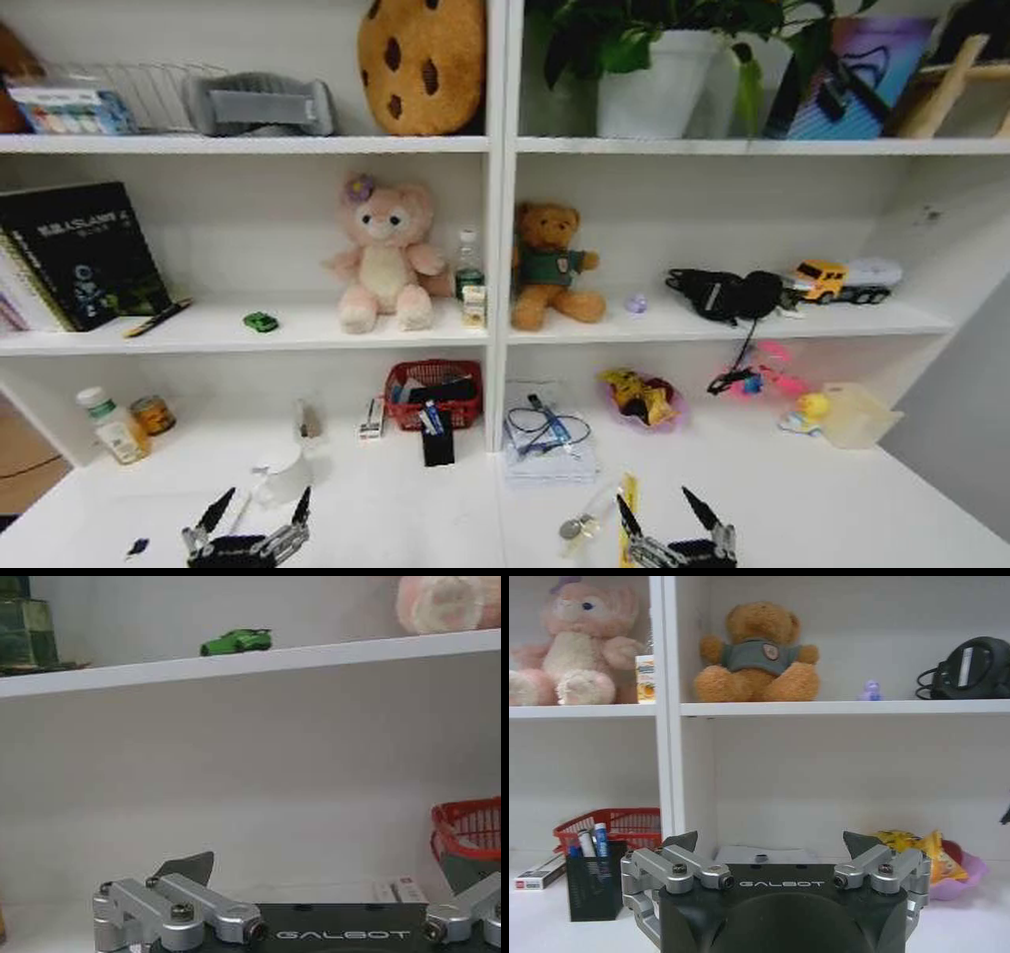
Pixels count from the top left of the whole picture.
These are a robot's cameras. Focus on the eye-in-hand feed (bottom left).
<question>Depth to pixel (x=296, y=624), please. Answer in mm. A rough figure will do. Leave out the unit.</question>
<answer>655</answer>
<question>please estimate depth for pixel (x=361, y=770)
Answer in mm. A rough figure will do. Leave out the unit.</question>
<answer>684</answer>
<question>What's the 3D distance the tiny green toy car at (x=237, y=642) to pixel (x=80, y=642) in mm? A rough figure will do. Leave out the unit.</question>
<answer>329</answer>
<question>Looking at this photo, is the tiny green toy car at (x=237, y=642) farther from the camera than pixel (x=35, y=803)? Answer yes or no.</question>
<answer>No</answer>
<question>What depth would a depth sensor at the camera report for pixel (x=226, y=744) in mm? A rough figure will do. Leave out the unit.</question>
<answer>706</answer>
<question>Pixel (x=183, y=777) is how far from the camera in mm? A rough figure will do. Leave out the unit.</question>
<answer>727</answer>
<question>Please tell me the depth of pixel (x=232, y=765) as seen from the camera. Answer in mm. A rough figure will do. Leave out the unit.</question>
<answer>712</answer>
